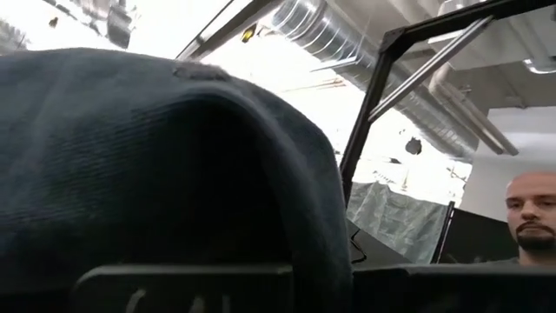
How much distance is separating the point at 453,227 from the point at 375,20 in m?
1.700

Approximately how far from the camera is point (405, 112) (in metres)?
3.045

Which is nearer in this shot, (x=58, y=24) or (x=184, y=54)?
(x=184, y=54)

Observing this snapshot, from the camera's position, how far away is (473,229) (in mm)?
1927

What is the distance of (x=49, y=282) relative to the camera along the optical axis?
7.0cm

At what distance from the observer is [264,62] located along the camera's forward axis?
3.561 metres

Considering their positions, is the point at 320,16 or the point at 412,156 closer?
the point at 320,16

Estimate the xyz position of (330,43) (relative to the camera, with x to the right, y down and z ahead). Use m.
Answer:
(0.417, -0.955, 2.312)

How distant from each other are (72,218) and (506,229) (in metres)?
2.346

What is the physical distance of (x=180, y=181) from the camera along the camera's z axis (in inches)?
2.90

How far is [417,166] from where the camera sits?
3.526 m

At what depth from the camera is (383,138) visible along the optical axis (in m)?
3.660

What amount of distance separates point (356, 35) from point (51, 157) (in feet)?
8.473

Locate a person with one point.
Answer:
(530, 216)

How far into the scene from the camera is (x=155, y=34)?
3.568m

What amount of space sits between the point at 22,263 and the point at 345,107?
3.533 m

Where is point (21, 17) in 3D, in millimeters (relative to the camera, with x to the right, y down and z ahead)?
(-3528, -1925, 3817)

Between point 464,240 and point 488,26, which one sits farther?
point 464,240
